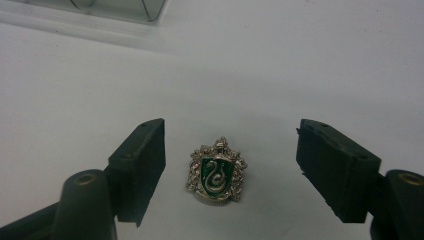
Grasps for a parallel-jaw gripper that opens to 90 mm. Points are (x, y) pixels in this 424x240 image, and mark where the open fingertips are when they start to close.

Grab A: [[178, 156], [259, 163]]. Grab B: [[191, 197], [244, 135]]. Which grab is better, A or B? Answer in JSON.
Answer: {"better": "A", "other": "slips"}

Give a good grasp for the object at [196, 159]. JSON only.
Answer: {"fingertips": [[182, 148], [257, 182]]}

